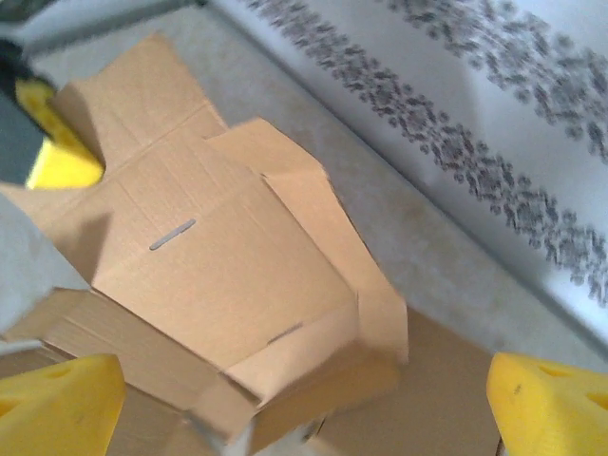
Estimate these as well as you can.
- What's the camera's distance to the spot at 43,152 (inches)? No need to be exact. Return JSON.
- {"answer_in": 8}
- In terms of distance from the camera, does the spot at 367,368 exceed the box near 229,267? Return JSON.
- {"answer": true}
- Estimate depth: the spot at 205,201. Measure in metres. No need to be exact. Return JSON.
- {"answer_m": 0.25}
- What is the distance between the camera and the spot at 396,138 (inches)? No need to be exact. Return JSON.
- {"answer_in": 21}
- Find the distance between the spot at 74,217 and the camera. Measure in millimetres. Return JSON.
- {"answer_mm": 246}
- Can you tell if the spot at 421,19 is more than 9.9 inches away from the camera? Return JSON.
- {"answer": true}
